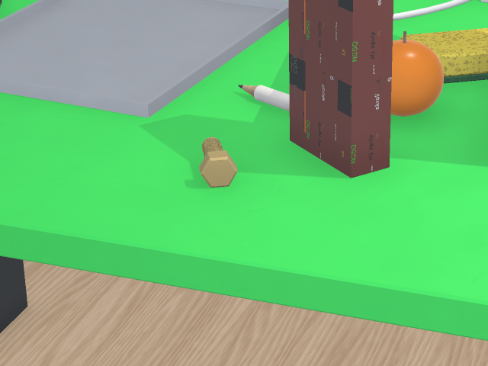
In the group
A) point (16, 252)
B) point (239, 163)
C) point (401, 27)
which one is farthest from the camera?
point (401, 27)

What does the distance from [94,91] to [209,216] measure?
0.895 ft

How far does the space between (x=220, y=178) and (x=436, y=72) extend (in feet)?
0.73

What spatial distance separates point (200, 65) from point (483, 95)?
0.26m

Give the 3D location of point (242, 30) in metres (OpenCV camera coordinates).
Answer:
(-0.001, -0.153, 1.396)

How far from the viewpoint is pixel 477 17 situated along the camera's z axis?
4.680 feet

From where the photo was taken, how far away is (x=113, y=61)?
4.337 feet

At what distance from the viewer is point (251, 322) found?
216.7 cm

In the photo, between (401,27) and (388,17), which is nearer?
(388,17)

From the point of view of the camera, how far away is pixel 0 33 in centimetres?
140.4

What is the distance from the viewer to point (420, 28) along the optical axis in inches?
55.03

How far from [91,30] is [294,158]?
1.226 ft

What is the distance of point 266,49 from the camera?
4.431 feet

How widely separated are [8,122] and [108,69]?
14.1 centimetres

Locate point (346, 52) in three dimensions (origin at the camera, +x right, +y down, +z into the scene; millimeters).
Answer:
(77, -98, 1042)

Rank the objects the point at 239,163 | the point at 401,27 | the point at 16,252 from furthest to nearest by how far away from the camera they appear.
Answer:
the point at 401,27
the point at 239,163
the point at 16,252

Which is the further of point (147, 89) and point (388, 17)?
point (147, 89)

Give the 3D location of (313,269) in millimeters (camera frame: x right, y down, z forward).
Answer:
(47, 59, 949)

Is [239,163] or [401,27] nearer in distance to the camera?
[239,163]

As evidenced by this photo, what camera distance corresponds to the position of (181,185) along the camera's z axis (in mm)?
1075

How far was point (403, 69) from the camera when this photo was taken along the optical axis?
1.15m

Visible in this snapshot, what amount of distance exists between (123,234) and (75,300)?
49.58 inches

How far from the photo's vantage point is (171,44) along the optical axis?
4.467 ft
